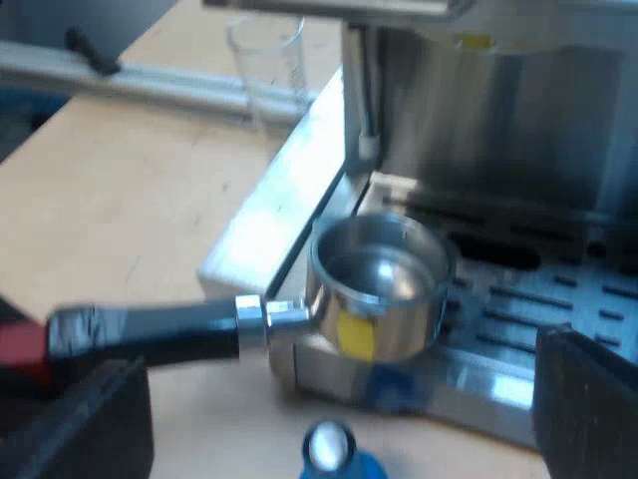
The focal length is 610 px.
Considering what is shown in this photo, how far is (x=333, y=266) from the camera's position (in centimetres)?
26.5

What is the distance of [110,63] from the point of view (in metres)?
0.57

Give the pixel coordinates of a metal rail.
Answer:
[150,85]

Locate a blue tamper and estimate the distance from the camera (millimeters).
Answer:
(329, 451), 269 millimeters

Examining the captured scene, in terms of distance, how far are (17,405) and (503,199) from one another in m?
0.28

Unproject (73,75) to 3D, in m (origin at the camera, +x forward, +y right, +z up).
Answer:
(0.590, -0.245, 0.169)

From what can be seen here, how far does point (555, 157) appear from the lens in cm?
33.7

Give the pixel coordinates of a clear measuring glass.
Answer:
(269, 60)

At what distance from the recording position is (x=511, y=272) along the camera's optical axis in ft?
1.10

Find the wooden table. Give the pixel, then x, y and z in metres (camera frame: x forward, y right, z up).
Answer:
(130, 200), at (0.501, -0.162, 0.042)

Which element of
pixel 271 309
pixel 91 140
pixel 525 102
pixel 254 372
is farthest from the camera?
pixel 91 140

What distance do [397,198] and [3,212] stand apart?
1.111 ft

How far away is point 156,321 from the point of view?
0.776 feet

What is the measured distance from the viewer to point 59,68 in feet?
1.97

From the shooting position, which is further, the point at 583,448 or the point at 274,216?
the point at 274,216

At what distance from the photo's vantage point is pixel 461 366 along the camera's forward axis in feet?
1.00

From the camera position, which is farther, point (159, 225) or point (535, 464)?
point (159, 225)

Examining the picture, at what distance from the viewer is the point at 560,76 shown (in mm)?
304

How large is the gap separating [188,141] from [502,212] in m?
0.30

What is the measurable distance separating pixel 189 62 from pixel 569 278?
0.45 m

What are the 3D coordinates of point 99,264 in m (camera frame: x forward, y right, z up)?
(0.457, -0.171, -0.011)
